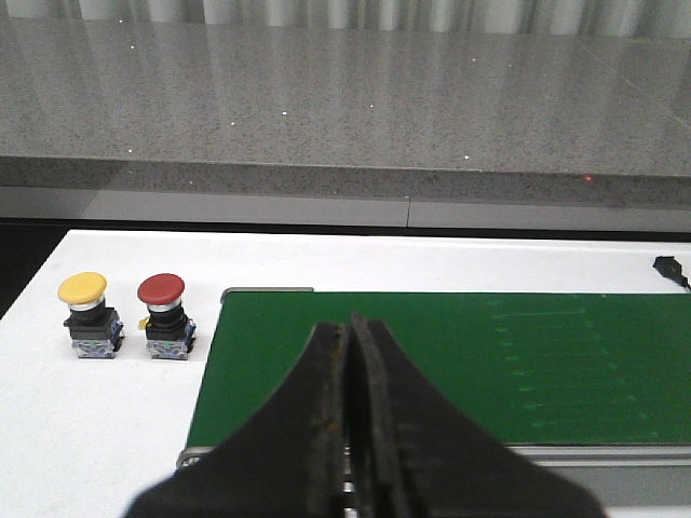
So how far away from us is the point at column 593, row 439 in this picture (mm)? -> I'd estimate 352mm.
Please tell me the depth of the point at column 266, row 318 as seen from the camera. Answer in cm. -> Around 43.7cm.
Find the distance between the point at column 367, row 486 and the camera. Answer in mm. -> That's 88mm.
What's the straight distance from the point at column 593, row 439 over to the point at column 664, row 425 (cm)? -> The distance is about 5.3cm.
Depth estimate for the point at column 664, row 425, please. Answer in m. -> The point at column 664, row 425 sits about 0.360m away.
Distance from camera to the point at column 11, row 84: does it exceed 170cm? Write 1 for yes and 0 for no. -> 0
